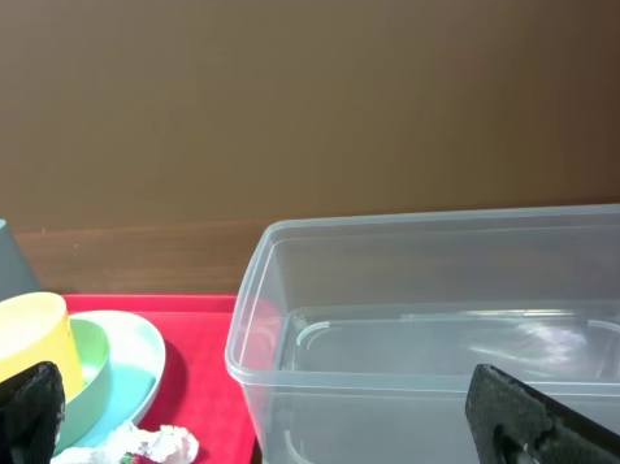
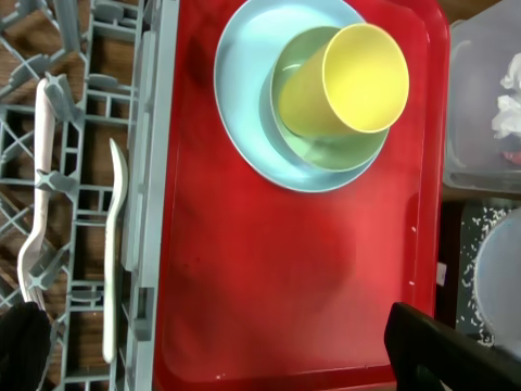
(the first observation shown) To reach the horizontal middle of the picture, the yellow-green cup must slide right.
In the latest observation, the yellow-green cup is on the right.
